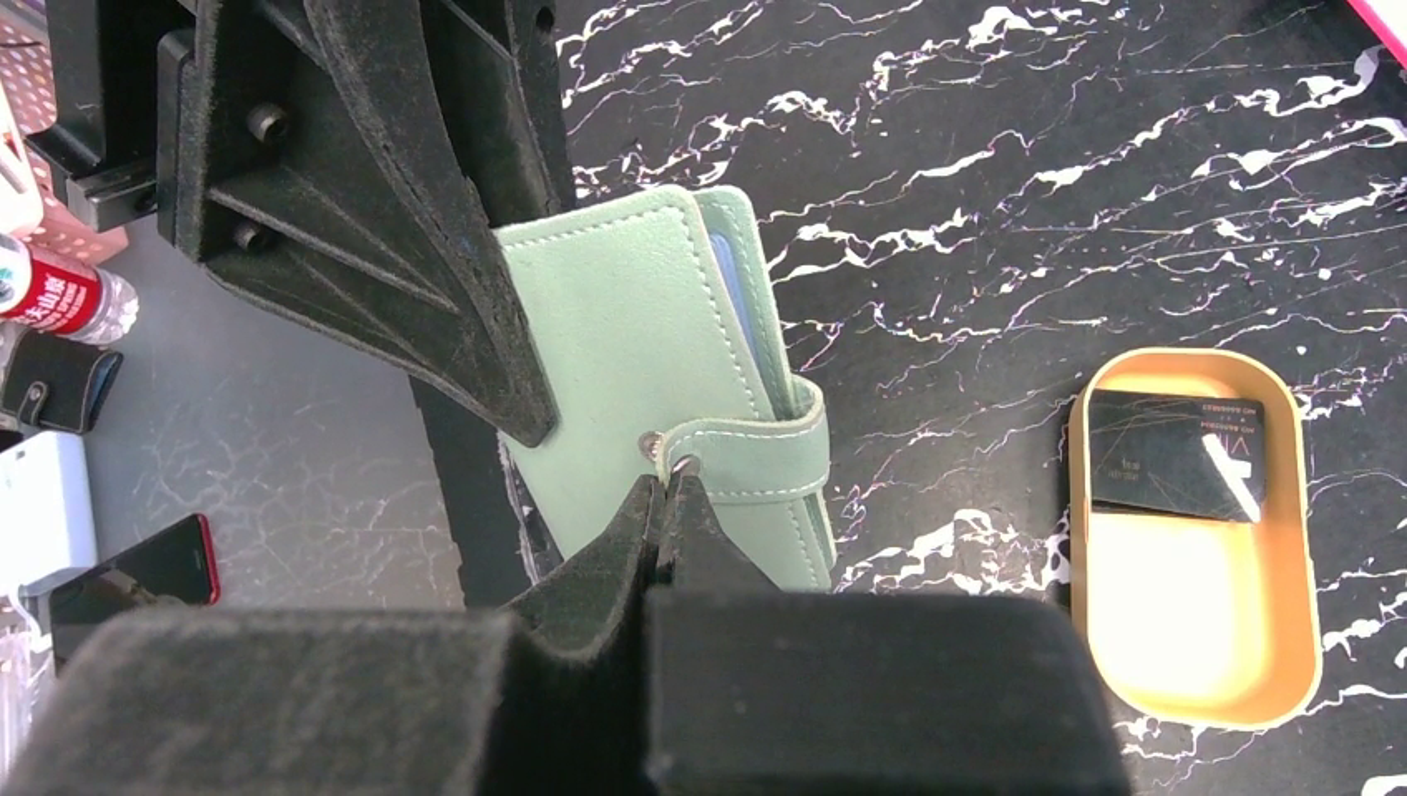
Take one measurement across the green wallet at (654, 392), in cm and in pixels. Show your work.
Actual size ≈ 5.6 cm
Edge pixels: (554, 398), (812, 384)
Apparent size = √((812 − 554)² + (398 − 384)²) = 258 px
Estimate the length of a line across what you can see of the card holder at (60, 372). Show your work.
Actual size ≈ 7.8 cm
Edge pixels: (46, 428), (69, 340)
Apparent size = √((69 − 46)² + (428 − 340)²) = 91 px
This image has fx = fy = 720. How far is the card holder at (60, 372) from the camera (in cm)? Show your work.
Depth = focal length × actual size ÷ apparent size = 720 × 7.8 ÷ 91 = 61.7 cm
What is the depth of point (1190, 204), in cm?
43.9
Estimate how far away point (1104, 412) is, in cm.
40.0
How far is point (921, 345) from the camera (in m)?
0.458
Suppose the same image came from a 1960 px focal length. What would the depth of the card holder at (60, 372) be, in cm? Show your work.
Depth = focal length × actual size ÷ apparent size = 1960 × 7.8 ÷ 91 = 168.0 cm
